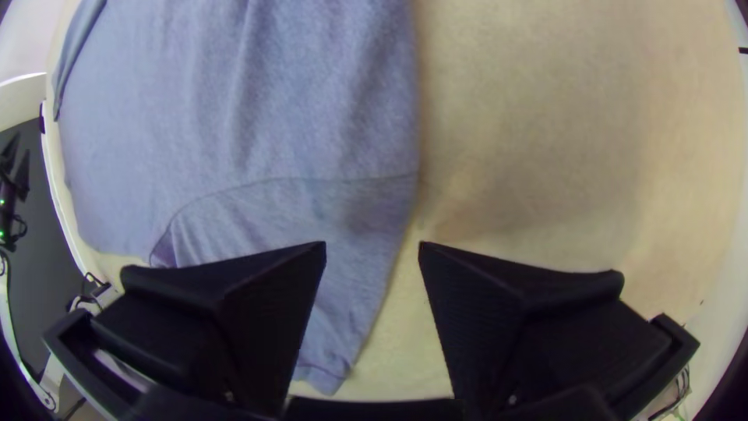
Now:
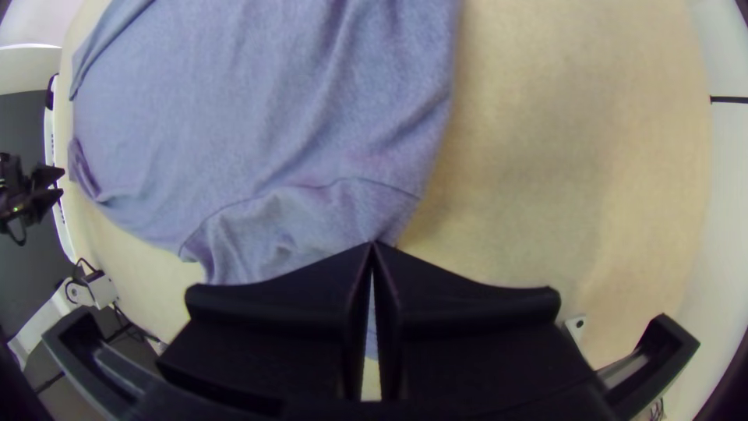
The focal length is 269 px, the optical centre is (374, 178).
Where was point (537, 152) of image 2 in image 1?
[547, 93]
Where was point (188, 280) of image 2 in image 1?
hidden
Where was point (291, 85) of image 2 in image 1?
[215, 53]
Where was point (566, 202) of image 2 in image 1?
[593, 164]
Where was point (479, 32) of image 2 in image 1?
out of view
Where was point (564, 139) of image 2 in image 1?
[583, 74]
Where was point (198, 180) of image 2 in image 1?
[152, 179]
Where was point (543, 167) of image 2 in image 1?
[558, 114]
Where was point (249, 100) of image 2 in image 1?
[180, 81]
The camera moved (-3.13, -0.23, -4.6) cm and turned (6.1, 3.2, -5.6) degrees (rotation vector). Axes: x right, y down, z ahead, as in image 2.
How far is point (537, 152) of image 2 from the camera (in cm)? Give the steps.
Match in image 1: (547, 93)
Lens distortion: too large to triangulate
Depth by eye ≈ 14.3 cm
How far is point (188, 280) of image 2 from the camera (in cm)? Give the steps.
Match in image 1: hidden, so can't triangulate
Depth by eye ≈ 22.1 cm
